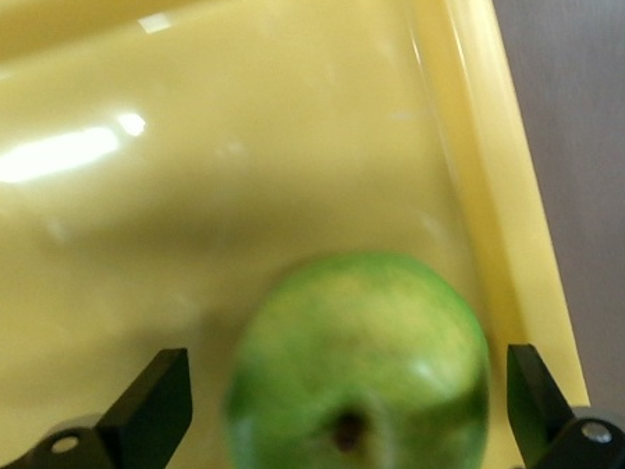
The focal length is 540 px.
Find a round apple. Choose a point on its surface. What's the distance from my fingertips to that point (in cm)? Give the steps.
Where the fingertips would meet: at (349, 357), depth: about 16.4 cm
Round apple: at (361, 387), depth: about 13.3 cm
Forward = object depth - fingertip depth = 13.3 - 16.4 = -3.1 cm
Right of the fingertips: about 0.5 cm
Down from the fingertips: about -0.4 cm
Total distance = sqrt(forward^2 + right^2 + down^2) = sqrt((-3.1)^2 + 0.5^2 + (-0.4)^2) = 3.2 cm
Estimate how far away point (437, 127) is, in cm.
18.7
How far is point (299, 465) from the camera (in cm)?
13.3
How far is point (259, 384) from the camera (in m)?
0.136
